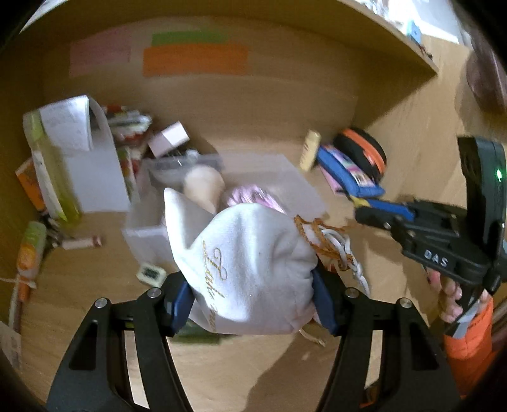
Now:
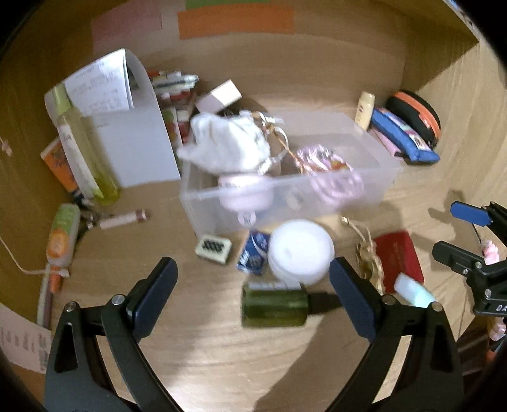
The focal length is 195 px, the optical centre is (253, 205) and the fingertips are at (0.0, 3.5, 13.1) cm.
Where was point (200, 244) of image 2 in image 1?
[140, 271]
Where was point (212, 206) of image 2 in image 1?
[148, 242]
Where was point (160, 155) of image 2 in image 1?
[114, 189]
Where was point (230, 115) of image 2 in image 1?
[177, 157]
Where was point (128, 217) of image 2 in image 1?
[86, 242]
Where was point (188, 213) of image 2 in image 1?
[130, 245]
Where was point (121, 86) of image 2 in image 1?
[83, 129]
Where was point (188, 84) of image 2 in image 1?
[142, 125]
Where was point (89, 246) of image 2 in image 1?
[53, 263]
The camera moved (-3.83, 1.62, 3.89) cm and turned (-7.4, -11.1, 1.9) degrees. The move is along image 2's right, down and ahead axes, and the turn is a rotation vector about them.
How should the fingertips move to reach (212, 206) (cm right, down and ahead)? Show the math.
Match in image 1: (148, 242)
Lens distortion: too large to triangulate
Depth by eye: about 17.5 cm
Right of the camera = (x - centre x) * depth / focal length = (212 - 253) * 17.5 / 195 = -3.7 cm
Down from the camera = (y - centre y) * depth / focal length = (206 - 205) * 17.5 / 195 = 0.1 cm
Offset = (right, down, depth) - fingertips = (-3.7, 0.1, 17.5) - (0.0, 3.5, 13.1) = (-3.7, -3.4, 4.4) cm
Between the fingers? no
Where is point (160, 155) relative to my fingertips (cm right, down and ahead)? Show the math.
Match in image 1: (114, 189)
Lens distortion: too large to triangulate
Depth by eye: about 25.9 cm
Right of the camera: about -13.9 cm
Down from the camera: about -7.4 cm
Offset = (right, down, depth) - fingertips = (-13.9, -7.4, 25.9) - (0.0, 3.5, 13.1) = (-13.9, -10.9, 12.8) cm
Between the fingers? no
